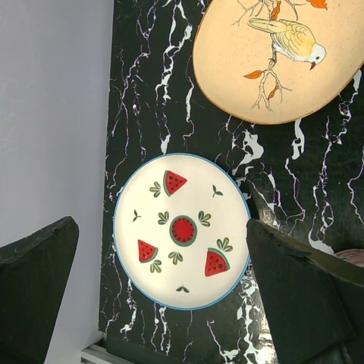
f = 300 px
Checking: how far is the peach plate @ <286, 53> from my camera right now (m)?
0.350 metres.
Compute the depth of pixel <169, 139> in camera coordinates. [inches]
16.8 inches.
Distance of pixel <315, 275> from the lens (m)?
0.084 metres.
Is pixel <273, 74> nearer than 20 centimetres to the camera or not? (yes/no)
No.
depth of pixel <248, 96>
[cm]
36.3 centimetres.
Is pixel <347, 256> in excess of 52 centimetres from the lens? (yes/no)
No.
